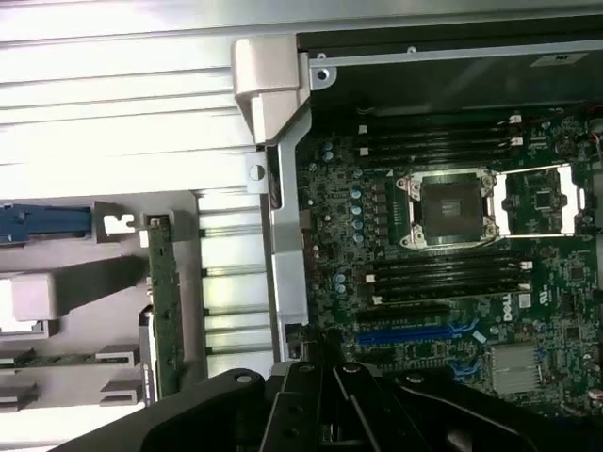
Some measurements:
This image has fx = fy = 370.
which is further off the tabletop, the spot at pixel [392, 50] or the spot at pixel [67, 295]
the spot at pixel [392, 50]
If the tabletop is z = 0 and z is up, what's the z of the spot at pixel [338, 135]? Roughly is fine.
around 16 millimeters
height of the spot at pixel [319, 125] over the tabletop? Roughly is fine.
around 15 millimeters
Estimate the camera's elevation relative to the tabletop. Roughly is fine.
around 368 millimeters
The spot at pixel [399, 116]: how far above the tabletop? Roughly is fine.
around 18 millimeters
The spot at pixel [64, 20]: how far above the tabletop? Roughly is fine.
around 0 millimeters
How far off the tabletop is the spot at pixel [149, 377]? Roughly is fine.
around 78 millimeters
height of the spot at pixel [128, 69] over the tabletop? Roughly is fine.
around 0 millimeters
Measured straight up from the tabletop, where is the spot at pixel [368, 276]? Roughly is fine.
around 32 millimeters
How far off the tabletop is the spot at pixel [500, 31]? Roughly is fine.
around 161 millimeters
